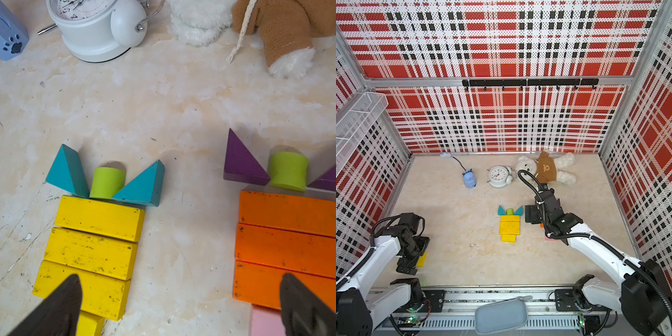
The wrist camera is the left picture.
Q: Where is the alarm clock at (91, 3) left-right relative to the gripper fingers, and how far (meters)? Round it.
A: left 0.11m
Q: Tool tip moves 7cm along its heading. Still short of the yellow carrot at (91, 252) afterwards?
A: yes
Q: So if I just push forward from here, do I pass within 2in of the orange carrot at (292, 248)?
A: no
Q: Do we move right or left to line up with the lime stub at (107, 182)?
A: left
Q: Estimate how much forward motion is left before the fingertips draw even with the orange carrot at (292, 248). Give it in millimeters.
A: approx. 83mm
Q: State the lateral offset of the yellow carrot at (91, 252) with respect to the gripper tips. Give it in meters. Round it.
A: left 0.08m
